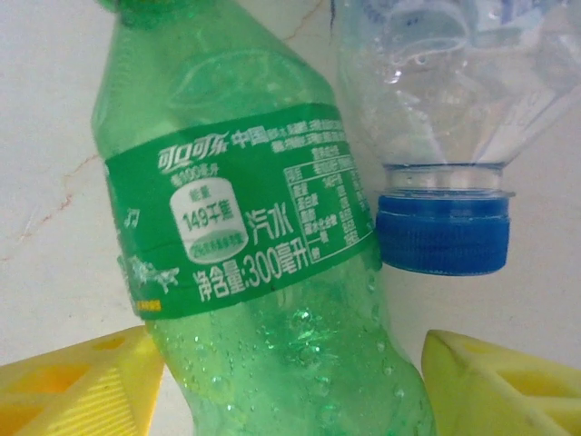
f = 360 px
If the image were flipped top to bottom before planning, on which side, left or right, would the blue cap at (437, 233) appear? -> right
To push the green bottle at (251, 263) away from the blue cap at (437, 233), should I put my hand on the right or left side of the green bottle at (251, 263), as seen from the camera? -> right
